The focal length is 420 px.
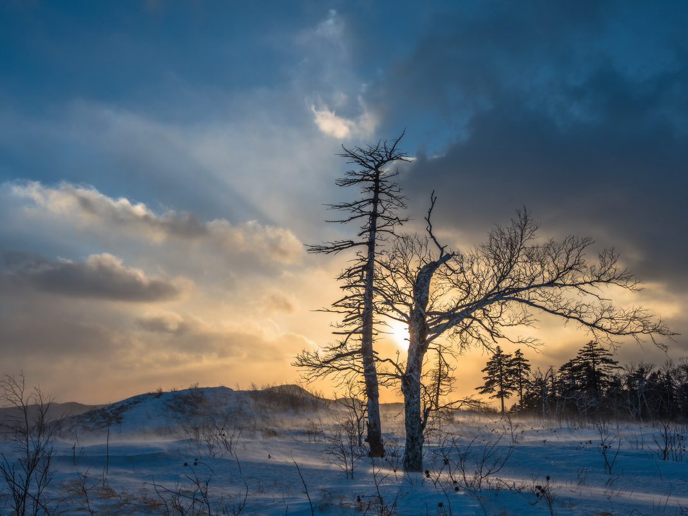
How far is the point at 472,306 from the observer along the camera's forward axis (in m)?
9.88

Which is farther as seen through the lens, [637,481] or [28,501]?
[637,481]

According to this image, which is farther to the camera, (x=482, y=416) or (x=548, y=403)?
(x=548, y=403)

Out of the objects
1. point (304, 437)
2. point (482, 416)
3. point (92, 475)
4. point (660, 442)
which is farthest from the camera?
point (482, 416)

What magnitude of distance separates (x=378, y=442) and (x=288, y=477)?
605cm

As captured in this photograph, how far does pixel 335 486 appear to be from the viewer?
7420 millimetres

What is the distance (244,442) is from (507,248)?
920cm

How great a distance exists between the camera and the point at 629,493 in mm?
7523

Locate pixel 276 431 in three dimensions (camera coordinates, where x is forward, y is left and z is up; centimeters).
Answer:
(1880, 305, -782)

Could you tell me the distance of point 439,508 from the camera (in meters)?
5.49

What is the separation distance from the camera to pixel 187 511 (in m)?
5.36

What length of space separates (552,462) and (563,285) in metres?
4.92

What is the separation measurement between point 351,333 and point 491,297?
227 inches

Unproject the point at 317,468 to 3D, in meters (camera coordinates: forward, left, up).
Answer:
(9.31, 0.58, -4.71)

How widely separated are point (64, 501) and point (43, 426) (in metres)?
1.41

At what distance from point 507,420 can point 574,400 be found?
47.2 ft

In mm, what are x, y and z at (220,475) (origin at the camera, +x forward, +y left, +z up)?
(8229, 2428, -4284)

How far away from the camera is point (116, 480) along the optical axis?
24.9ft

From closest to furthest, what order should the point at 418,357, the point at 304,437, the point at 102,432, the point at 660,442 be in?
the point at 418,357
the point at 660,442
the point at 304,437
the point at 102,432

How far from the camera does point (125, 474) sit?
8311 mm

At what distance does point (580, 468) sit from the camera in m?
10.4

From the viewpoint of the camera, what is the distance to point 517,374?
148ft

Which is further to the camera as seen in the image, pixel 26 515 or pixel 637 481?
pixel 637 481
